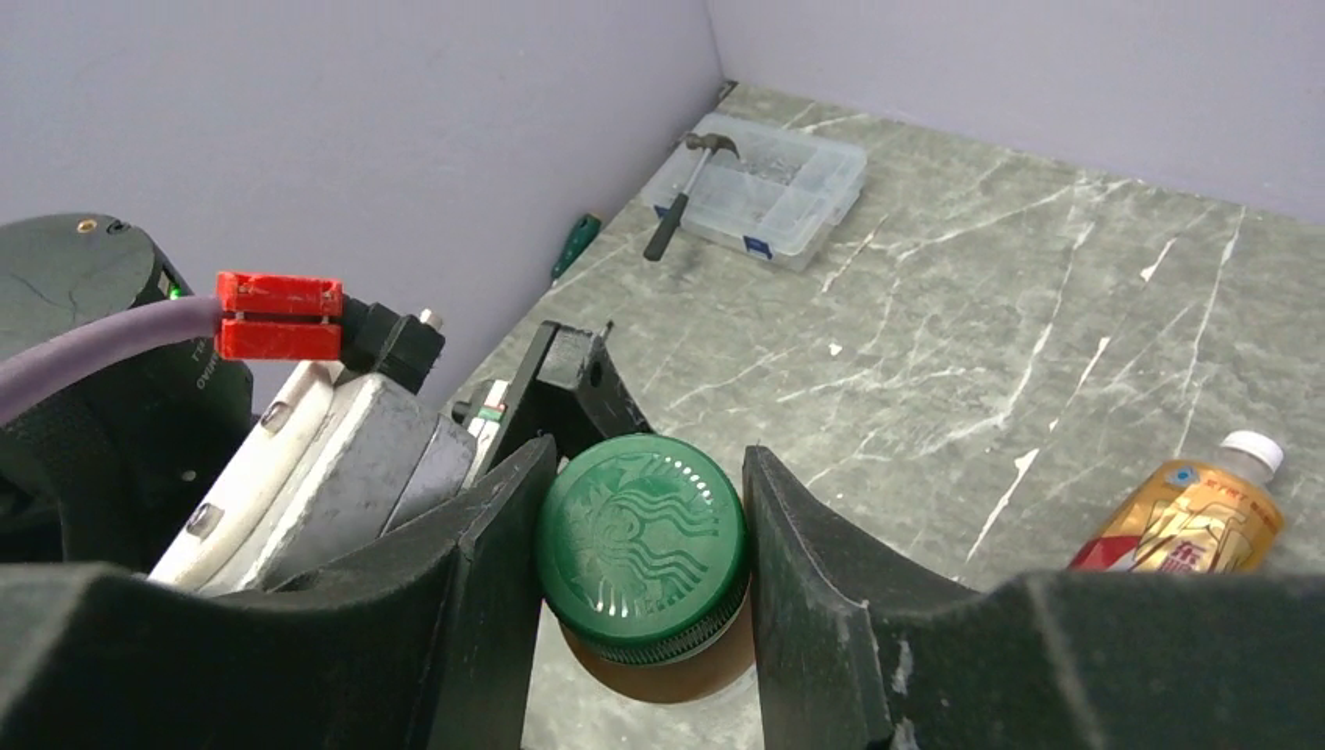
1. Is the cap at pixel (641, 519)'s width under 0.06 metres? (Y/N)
Y
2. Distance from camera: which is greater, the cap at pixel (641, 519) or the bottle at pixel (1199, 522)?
the bottle
